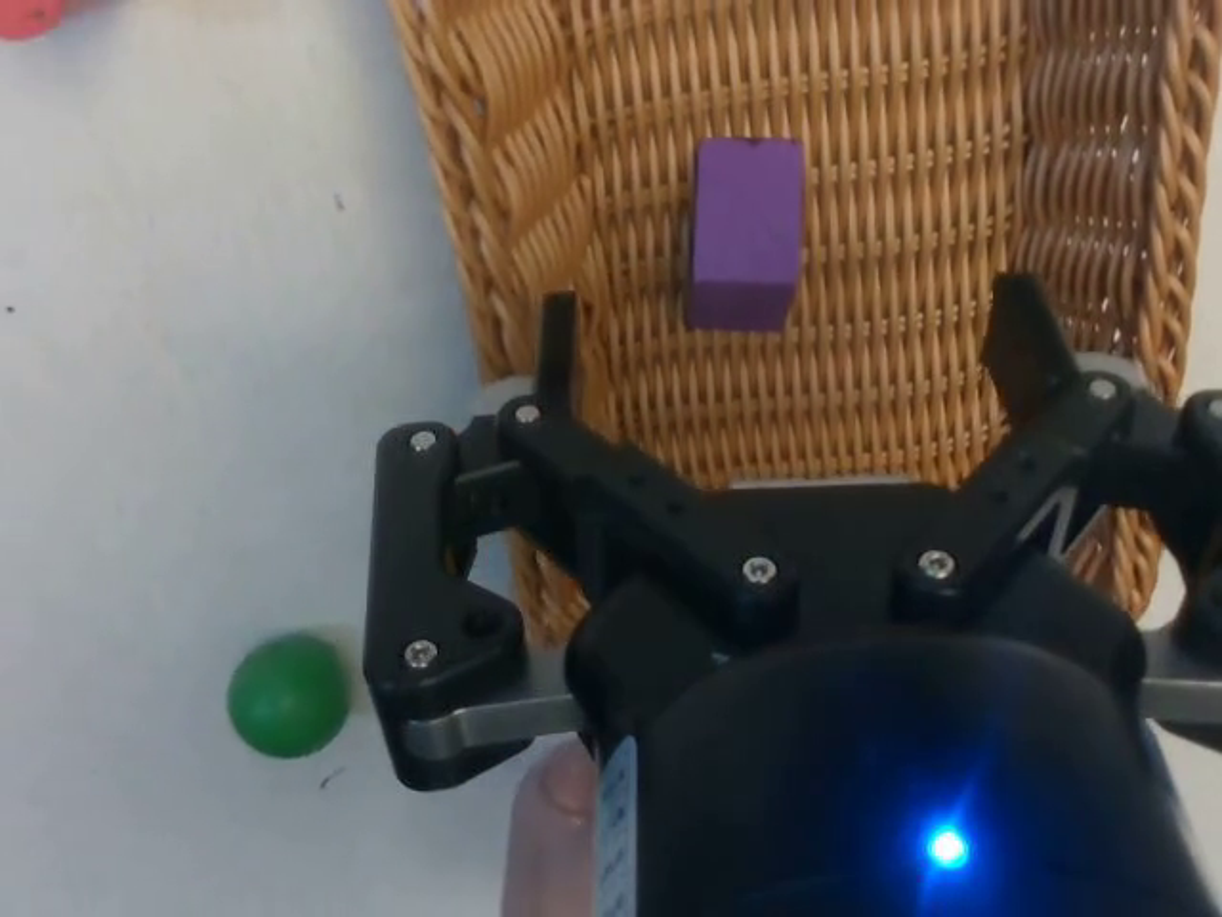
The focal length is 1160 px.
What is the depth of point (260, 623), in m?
0.442
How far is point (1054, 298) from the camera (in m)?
0.348
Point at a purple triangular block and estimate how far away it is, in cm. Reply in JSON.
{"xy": [745, 232], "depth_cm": 32.2}
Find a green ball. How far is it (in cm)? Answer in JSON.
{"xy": [287, 698], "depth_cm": 41.7}
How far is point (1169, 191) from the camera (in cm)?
29.3
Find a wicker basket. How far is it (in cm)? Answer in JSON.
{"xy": [476, 170], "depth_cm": 28.8}
